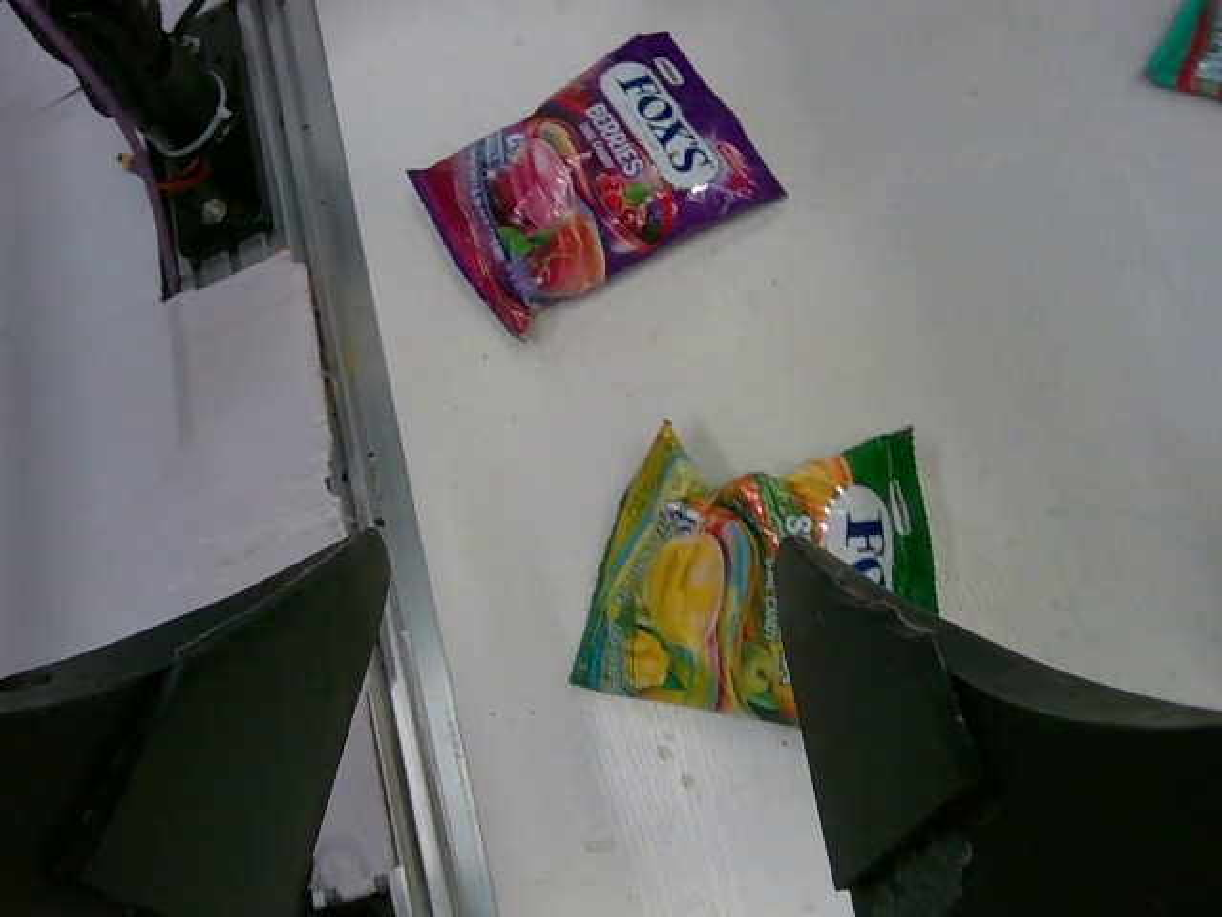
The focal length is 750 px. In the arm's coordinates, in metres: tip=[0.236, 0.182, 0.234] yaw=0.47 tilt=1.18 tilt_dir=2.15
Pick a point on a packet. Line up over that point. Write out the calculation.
Packet: at (634, 157)
Spot straight below the gripper: (700, 621)
Offset right in the picture: about -0.028 m
Offset up in the picture: about 0.239 m
Picture right, in the arm's axes = (cos(yaw), sin(yaw)) = (cos(0.47), sin(0.47)) = (0.892, 0.453)
Picture up, in the arm's axes = (-sin(yaw), cos(yaw)) = (-0.453, 0.892)
Move = offset right * picture right + offset up * picture up = -0.028 * (0.892, 0.453) + 0.239 * (-0.453, 0.892) = (-0.133, 0.201) m
New position = tip + move = (0.236, 0.182) + (-0.133, 0.201) = (0.103, 0.383) m
Length of the move = sqrt((-0.133)^2 + 0.201^2) = 0.241 m
Already lined up (within 0.02 m)? 0.241 >= 0.02, so no
